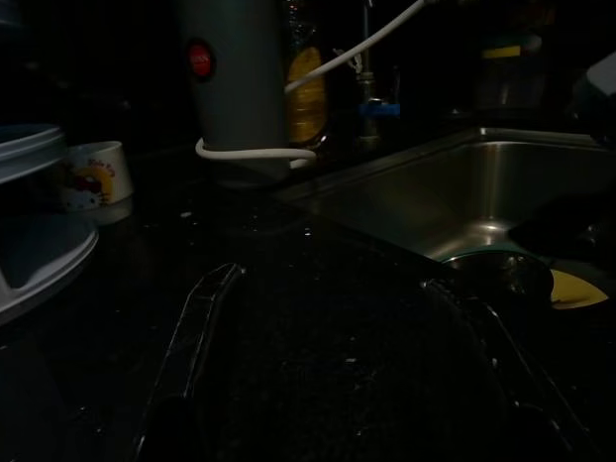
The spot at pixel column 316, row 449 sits 16.7 centimetres from the camera.
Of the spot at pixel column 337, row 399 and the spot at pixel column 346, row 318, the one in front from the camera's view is the spot at pixel column 337, row 399.
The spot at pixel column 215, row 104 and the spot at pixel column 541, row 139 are 55.3 centimetres apart.
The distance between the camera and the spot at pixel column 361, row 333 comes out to 23.2 centimetres.
